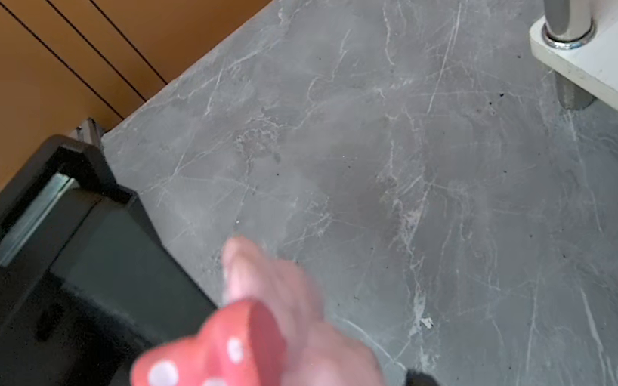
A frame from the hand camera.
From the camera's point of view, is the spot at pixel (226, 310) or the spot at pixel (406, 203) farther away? spot at pixel (406, 203)
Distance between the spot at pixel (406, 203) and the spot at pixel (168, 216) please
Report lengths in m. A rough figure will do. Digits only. 0.23
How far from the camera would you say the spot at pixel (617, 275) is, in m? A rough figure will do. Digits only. 0.31
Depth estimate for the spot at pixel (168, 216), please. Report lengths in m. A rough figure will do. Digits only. 0.49
